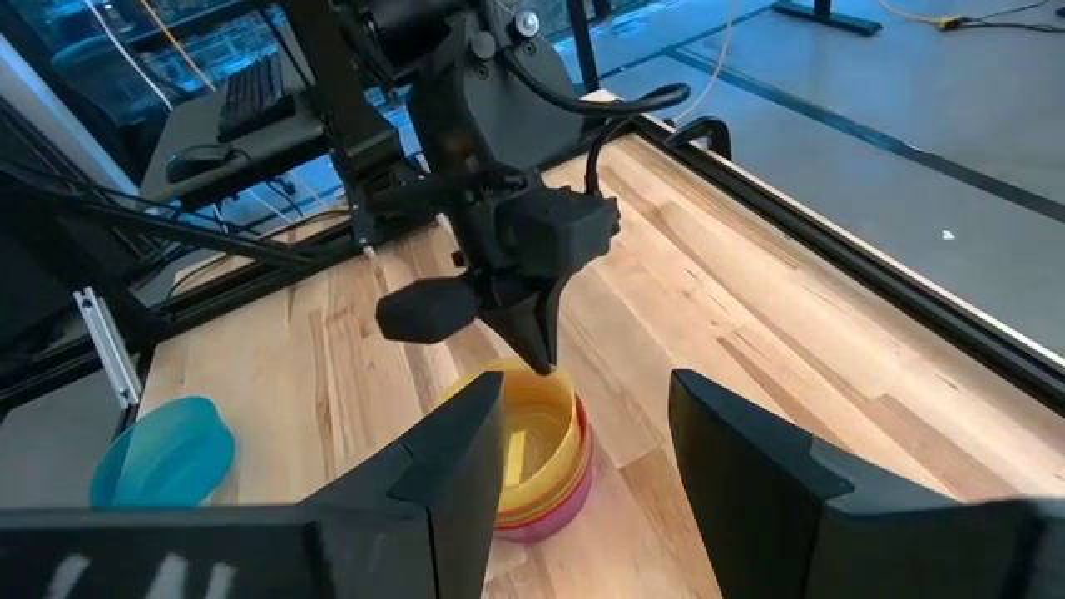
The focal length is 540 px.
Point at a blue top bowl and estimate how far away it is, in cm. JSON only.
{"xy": [168, 460], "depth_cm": 53.2}
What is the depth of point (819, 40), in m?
3.266
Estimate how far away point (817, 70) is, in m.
2.986
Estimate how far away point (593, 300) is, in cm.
57.3
